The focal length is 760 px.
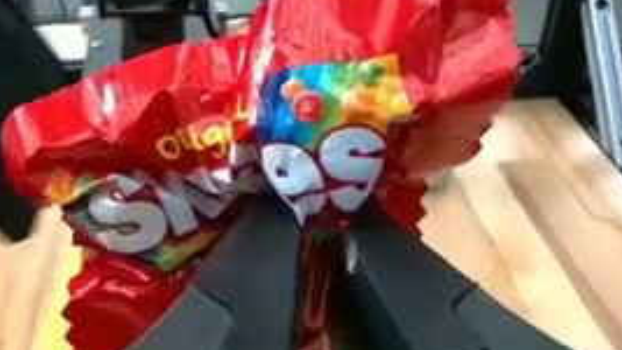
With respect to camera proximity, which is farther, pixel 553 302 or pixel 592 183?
pixel 592 183

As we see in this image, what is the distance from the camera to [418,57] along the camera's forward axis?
9.7 cm

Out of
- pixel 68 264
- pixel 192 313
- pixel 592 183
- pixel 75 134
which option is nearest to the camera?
pixel 192 313

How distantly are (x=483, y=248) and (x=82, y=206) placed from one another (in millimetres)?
460

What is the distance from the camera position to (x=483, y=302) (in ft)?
0.247

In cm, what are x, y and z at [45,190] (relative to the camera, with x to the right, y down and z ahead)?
(-3.8, 0.2, 10.5)

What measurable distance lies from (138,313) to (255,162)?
0.098 feet

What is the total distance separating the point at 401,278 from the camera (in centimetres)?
7.9

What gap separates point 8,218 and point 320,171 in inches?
1.88

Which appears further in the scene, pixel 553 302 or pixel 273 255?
pixel 553 302

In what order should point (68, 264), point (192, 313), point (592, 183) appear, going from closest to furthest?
point (192, 313)
point (68, 264)
point (592, 183)

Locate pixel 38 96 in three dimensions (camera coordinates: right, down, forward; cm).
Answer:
(-5.1, -1.5, 13.6)

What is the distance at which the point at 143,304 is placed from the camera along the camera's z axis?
11.0 centimetres

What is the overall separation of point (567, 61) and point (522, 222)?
197 mm

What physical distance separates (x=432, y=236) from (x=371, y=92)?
0.458 m

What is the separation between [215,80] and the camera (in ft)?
0.335

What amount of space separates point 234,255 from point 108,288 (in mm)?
35

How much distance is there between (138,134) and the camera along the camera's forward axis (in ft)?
0.333

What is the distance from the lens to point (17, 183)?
10.6 centimetres

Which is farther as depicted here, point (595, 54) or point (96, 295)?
point (595, 54)

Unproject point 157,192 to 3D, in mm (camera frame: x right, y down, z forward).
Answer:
(-22, 2, 106)

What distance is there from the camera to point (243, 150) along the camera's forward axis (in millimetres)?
99

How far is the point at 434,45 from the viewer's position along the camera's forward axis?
0.321 feet
